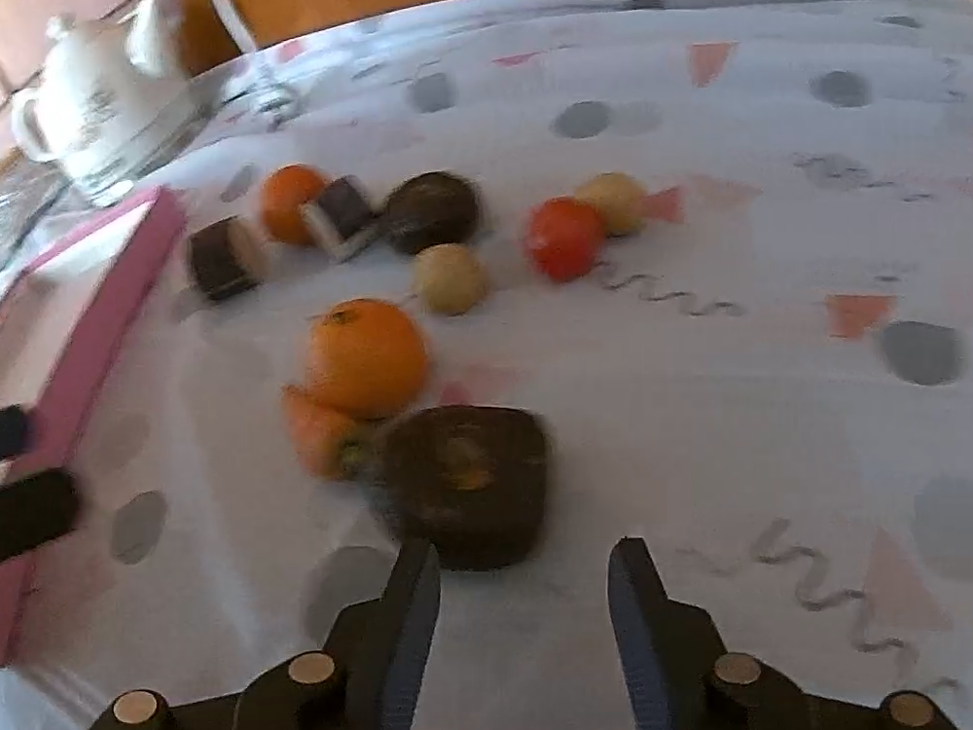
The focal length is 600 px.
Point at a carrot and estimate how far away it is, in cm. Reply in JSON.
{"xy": [327, 437], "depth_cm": 17.0}
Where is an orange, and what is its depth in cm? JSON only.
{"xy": [370, 362], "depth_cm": 17.8}
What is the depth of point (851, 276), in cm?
18.5
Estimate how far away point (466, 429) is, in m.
0.154
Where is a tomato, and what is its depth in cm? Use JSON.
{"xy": [564, 231], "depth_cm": 20.2}
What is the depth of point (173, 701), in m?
0.142
